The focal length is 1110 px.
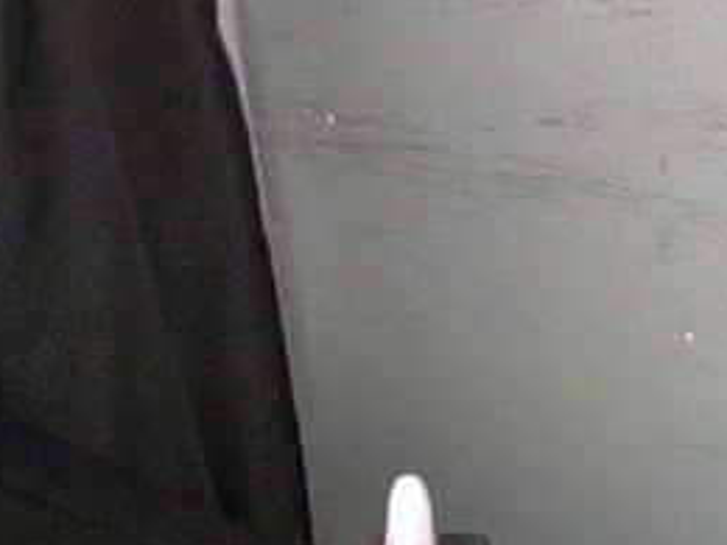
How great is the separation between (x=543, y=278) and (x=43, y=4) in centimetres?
47.7

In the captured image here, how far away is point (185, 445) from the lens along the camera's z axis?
1087mm

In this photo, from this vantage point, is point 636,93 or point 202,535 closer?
point 202,535

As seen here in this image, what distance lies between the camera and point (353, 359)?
3.419 feet

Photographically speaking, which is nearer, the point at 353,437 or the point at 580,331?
the point at 580,331

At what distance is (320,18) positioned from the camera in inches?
36.13

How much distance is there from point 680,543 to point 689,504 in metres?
0.04

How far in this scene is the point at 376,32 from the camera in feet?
2.91

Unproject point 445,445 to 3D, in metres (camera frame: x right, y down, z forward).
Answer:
(0.073, 0.153, 1.008)

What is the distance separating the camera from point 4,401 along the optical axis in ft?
3.33

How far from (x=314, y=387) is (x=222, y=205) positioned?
212 mm

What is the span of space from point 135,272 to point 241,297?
102 millimetres

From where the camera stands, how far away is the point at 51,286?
1002 mm

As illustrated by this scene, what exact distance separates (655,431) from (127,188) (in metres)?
0.50

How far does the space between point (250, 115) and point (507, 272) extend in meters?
0.29

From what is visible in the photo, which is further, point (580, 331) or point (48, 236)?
point (48, 236)

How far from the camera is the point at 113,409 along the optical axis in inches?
41.65

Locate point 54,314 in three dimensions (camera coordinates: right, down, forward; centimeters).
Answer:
(-28.3, 3.7, 101.1)

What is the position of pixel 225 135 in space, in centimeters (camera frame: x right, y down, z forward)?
(-12.4, -12.4, 98.1)

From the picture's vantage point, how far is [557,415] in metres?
0.91

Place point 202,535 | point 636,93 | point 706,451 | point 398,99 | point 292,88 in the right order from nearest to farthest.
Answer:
1. point 202,535
2. point 636,93
3. point 706,451
4. point 398,99
5. point 292,88

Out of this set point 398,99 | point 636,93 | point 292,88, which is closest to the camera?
point 636,93

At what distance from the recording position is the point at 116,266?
1.02m
